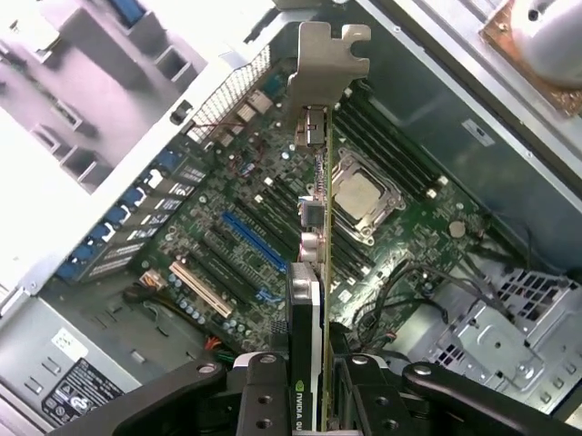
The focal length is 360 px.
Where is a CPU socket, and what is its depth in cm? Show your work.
Position in the image: (366, 197)
Edge pixels: (335, 221), (380, 170)
Apparent size = √((380 − 335)² + (221 − 170)²) = 68 px
True size ≈ 7.8 cm
Distance = focal length × true size / apparent size = 360 × 7.8 / 68 = 41.3 cm
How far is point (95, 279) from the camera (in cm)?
34.3
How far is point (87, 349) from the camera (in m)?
0.267
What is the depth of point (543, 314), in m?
0.346
